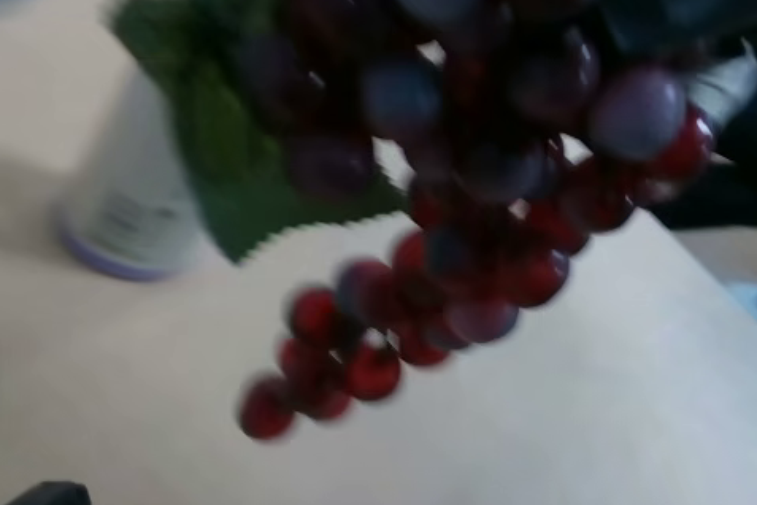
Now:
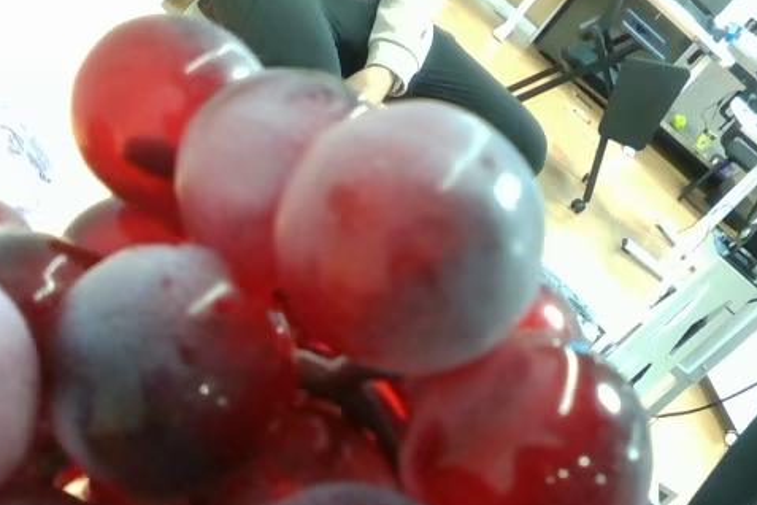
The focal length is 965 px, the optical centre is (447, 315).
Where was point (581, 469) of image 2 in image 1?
moved
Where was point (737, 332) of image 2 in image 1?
out of view
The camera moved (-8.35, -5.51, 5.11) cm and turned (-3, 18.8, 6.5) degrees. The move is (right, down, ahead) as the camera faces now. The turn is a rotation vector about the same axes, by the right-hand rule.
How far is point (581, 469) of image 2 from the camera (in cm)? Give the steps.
Match in image 1: it moved, so can't triangulate
Depth by eye ≈ 8.4 cm
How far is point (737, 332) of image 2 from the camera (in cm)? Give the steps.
Match in image 1: out of view, so can't triangulate
Depth by eye ≈ 126.4 cm
